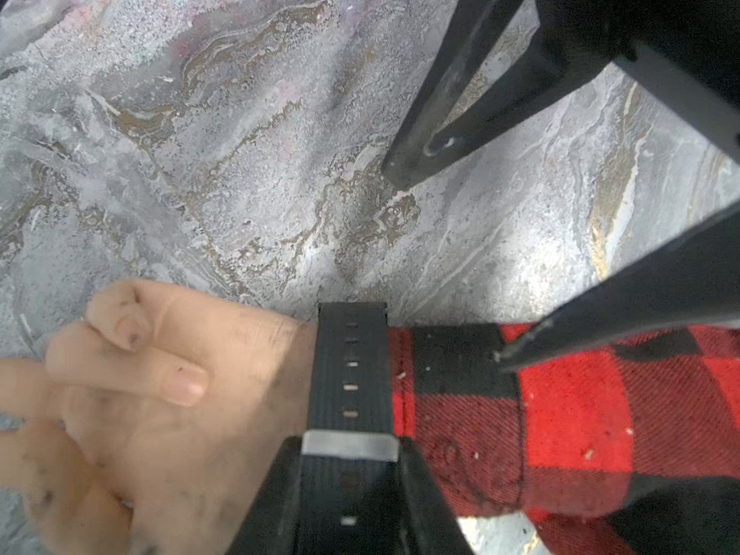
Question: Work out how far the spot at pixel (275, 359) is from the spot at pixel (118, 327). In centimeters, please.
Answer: I get 5.1 cm.

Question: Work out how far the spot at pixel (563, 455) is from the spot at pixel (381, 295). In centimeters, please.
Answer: I get 8.7 cm.

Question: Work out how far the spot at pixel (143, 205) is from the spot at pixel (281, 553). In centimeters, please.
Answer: I get 16.0 cm.

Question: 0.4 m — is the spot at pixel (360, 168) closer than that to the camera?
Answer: Yes.

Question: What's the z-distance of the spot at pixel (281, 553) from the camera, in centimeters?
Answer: I'd say 6.4 cm.

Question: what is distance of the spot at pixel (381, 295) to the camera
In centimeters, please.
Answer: Depth: 17.0 cm.

